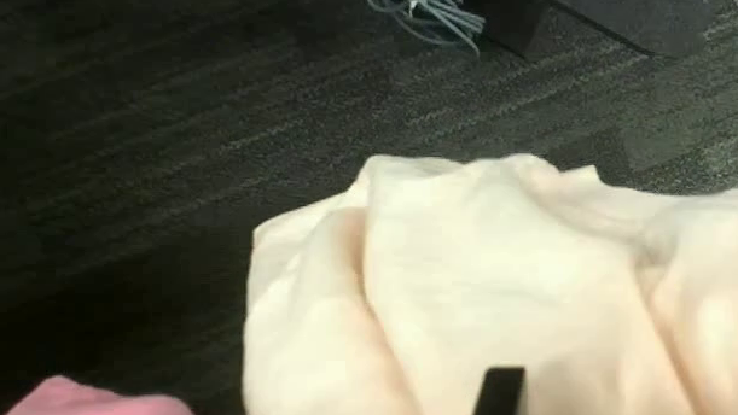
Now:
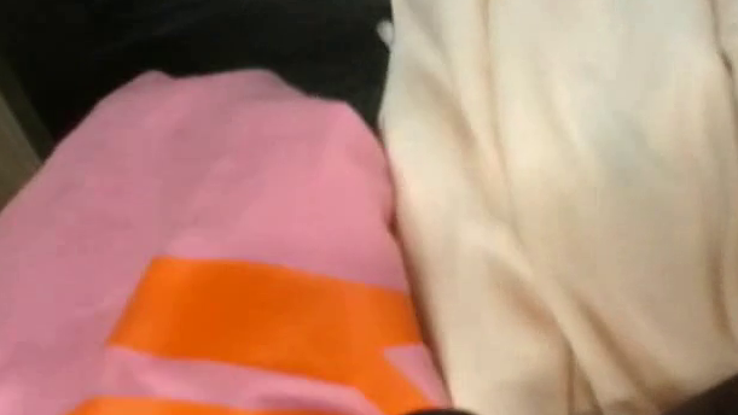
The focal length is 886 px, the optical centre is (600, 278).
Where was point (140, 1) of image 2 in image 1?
[96, 227]
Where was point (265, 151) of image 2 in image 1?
out of view
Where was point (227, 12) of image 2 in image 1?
[184, 232]
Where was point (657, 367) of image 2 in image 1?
out of view
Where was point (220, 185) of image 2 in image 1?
out of view
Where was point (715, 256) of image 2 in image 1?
out of view
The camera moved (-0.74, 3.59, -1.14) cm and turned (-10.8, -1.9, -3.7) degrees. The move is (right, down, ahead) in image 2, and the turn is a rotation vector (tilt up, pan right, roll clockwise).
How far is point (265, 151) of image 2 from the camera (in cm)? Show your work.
In image 1: out of view, so can't triangulate
Depth by eye ≈ 18.3 cm
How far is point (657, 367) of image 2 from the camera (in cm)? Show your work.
In image 1: out of view, so can't triangulate
Depth by eye ≈ 16.1 cm
